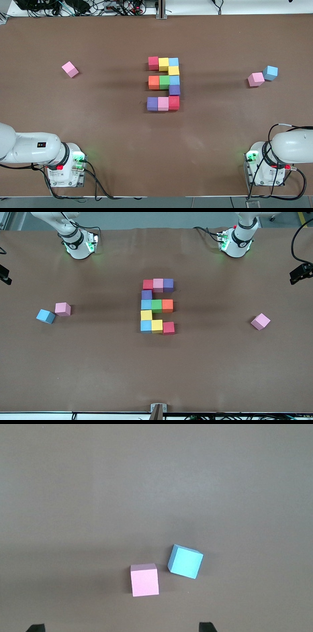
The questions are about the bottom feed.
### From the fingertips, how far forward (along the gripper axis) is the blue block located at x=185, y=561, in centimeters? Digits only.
42.3

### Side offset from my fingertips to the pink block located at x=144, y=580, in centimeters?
right: 2.4

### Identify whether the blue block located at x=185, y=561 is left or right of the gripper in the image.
right

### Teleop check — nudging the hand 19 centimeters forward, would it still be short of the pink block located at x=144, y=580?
yes

